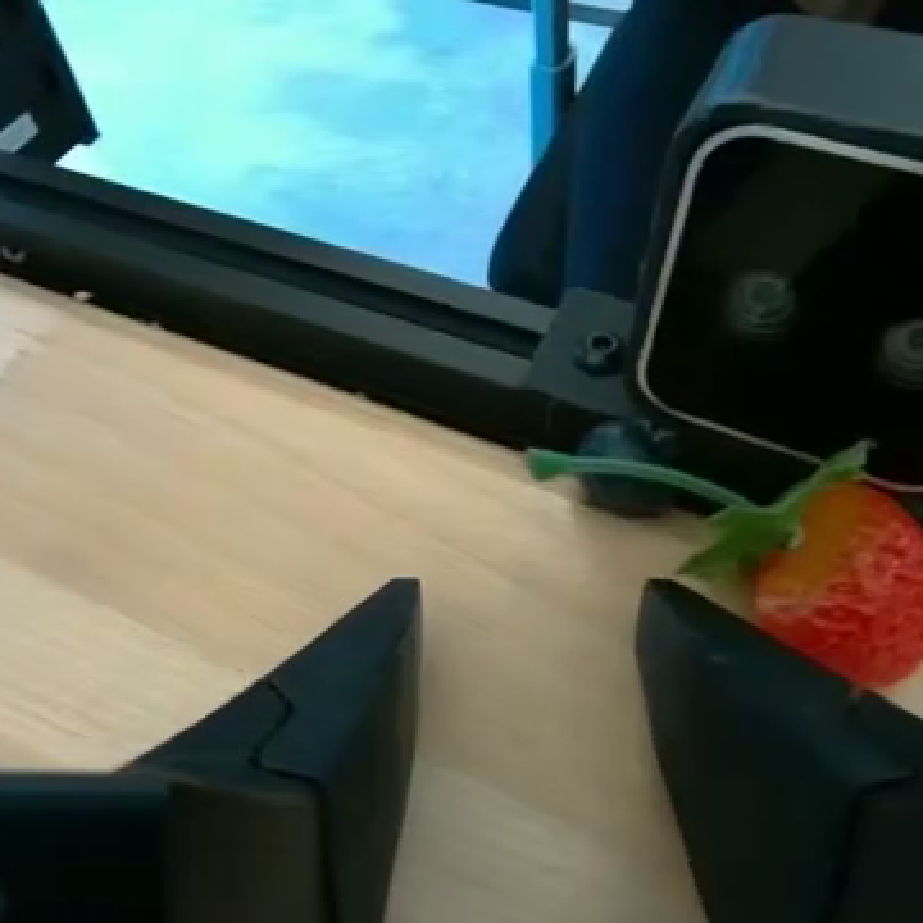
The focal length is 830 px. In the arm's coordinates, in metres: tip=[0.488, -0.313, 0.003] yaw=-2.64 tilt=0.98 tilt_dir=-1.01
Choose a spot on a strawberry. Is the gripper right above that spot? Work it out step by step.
Strawberry: at (829, 549)
Going straight down, the gripper lands at: (535, 630)
Offset right in the image ≈ 0.035 m
Offset up in the image ≈ 0.001 m
Image right, in the arm's axes = (cos(yaw), sin(yaw)) = (cos(-2.64), sin(-2.64)) = (-0.877, -0.481)
Image up, in the arm's axes = (-sin(yaw), cos(yaw)) = (0.481, -0.877)
Move = offset right * image right + offset up * image up = 0.035 * (-0.877, -0.481) + 0.001 * (0.481, -0.877) = (-0.030, -0.018) m
Target = tip + move = (0.488, -0.313) + (-0.030, -0.018) = (0.458, -0.331) m
Distance to move = sqrt((-0.030)^2 + (-0.018)^2) = 0.035 m
Lined up (within 0.02 m)? 0.035 >= 0.02, so no
